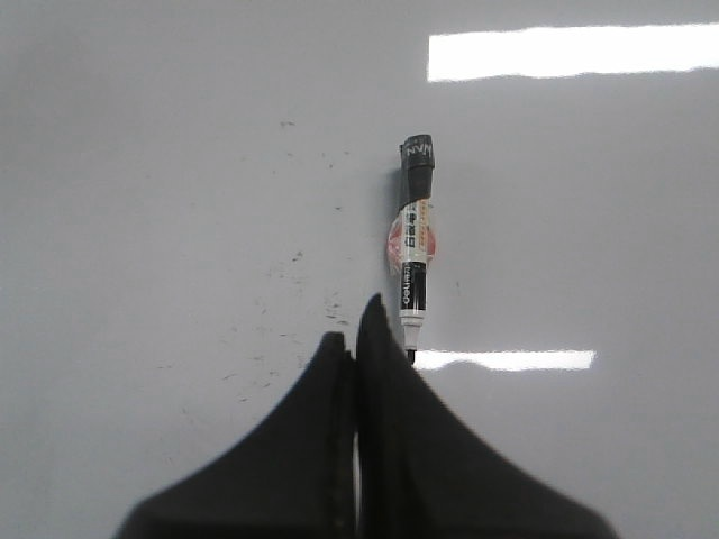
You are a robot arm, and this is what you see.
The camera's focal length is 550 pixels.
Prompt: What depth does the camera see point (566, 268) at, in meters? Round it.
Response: 0.34 meters.

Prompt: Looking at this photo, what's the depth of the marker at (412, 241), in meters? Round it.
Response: 0.32 meters.

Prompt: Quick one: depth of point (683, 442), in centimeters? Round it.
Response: 32 centimeters.

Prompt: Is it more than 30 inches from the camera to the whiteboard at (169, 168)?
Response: No.

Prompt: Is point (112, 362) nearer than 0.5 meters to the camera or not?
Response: Yes.

